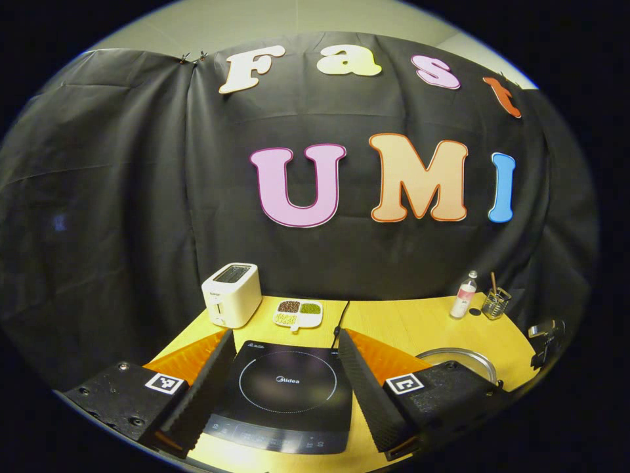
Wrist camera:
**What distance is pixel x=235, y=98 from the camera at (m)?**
0.572 m

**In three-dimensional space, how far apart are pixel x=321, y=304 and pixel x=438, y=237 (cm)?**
47.2 cm

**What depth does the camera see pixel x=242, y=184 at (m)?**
0.659 m

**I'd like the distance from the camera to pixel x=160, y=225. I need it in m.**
0.599 m

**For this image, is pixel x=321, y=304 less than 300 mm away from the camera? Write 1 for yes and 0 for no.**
0

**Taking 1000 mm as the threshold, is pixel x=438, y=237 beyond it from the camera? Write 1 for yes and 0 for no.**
0

